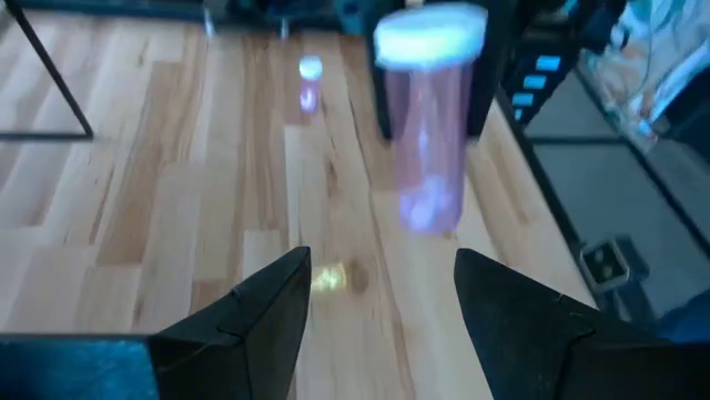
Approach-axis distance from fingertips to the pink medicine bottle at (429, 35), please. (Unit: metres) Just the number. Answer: 0.044
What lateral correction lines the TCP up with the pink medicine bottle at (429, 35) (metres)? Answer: right by 0.016
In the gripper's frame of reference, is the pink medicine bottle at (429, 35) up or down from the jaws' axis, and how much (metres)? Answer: up by 0.068
